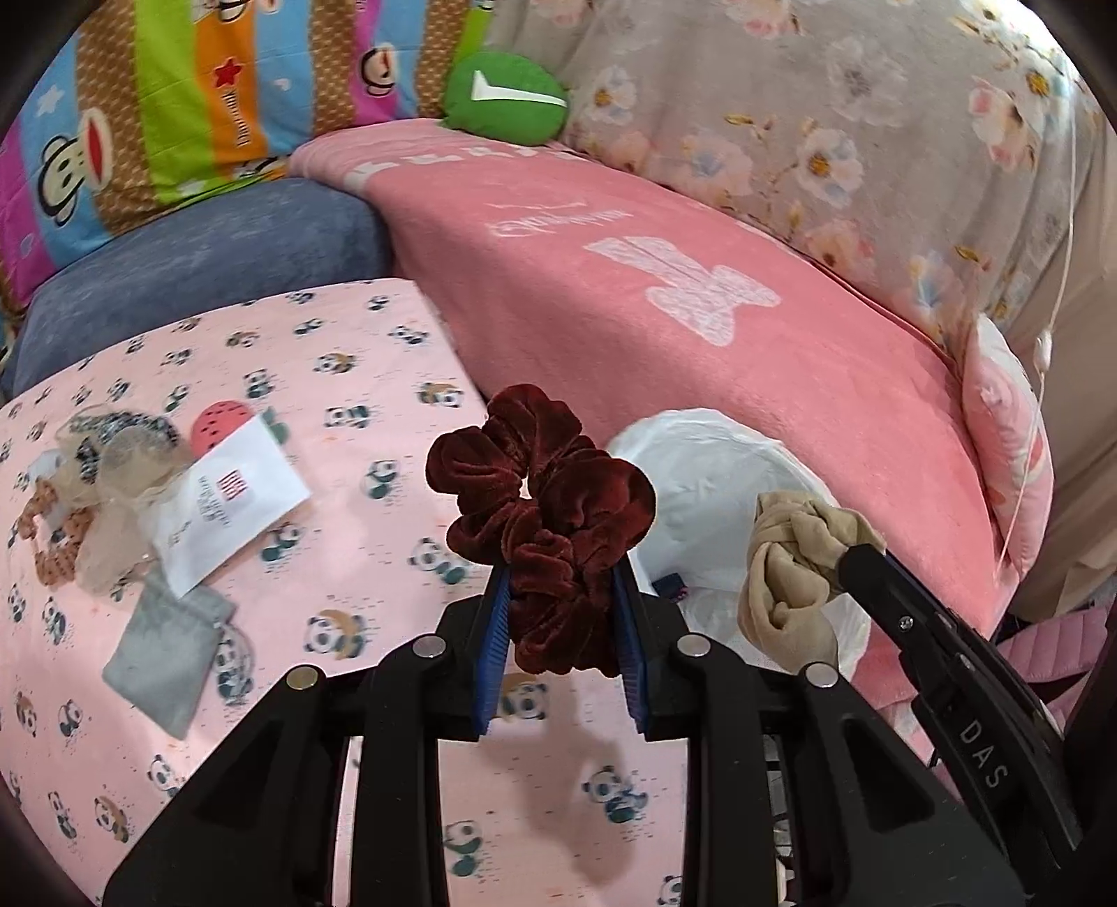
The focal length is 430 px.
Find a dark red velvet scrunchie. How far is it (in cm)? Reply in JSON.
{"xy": [545, 503], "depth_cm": 11.6}
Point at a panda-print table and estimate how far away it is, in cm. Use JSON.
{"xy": [364, 425], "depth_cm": 29.6}
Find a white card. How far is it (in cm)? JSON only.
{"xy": [227, 499], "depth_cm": 19.8}
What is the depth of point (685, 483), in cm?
40.8
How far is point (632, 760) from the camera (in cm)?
18.8
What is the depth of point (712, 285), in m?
0.517
